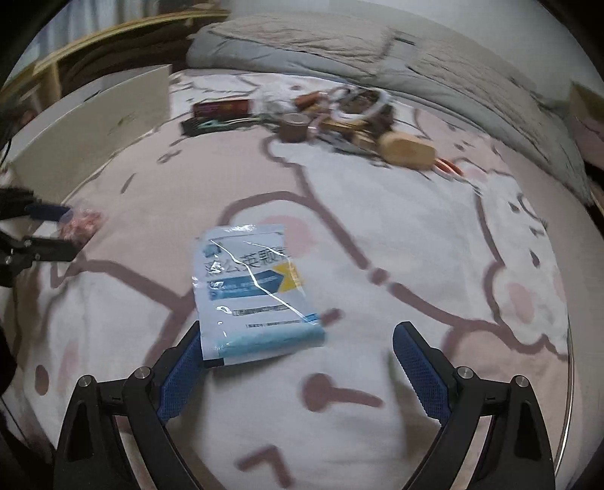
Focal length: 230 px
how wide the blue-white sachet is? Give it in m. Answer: 0.061
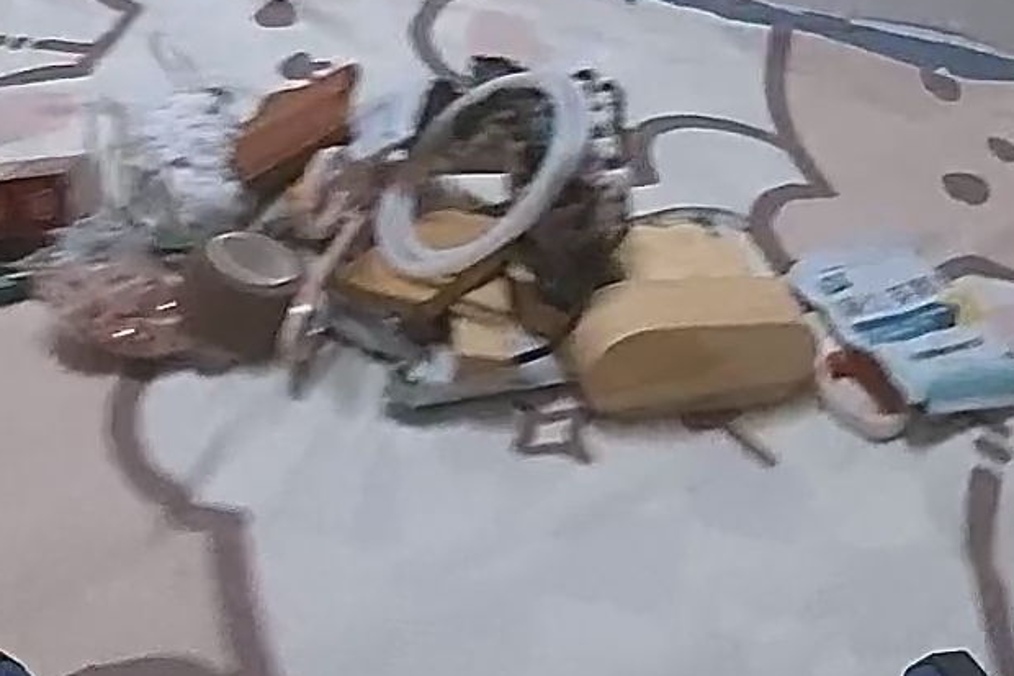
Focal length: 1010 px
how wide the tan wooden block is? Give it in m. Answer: 0.043
